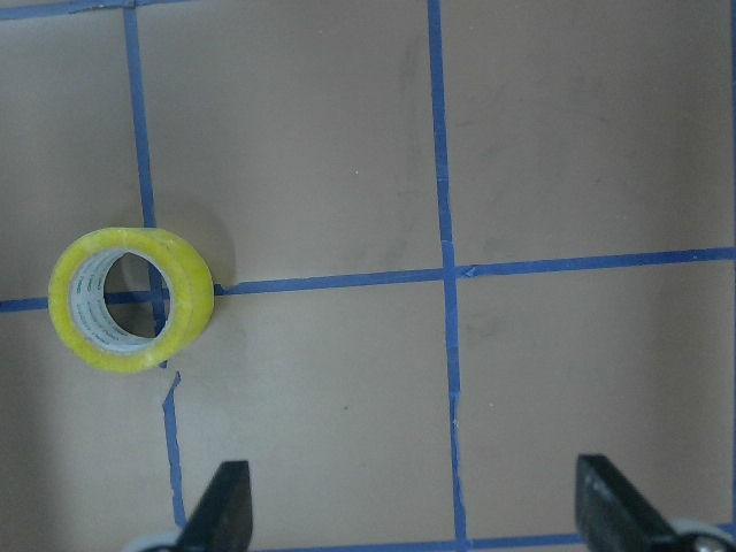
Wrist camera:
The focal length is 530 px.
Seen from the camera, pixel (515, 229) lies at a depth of 17.1 inches.
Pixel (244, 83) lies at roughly 16.8 inches from the camera.
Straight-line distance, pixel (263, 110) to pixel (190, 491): 13.1 inches.
